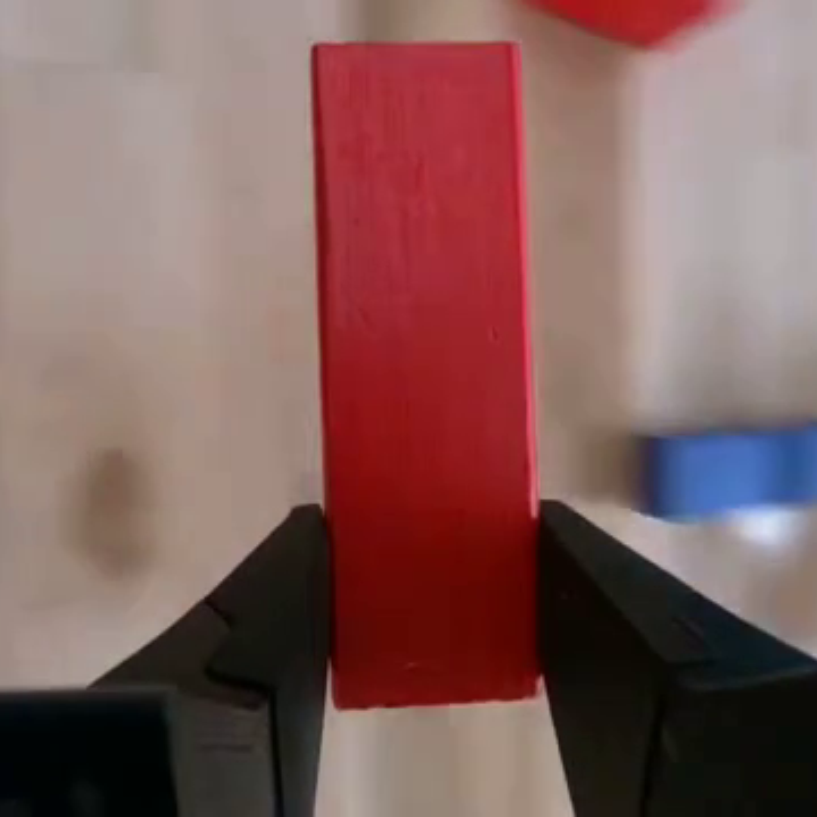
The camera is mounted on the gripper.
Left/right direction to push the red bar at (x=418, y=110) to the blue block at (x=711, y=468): right.
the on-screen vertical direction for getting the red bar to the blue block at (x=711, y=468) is down
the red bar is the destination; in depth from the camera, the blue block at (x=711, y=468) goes closer
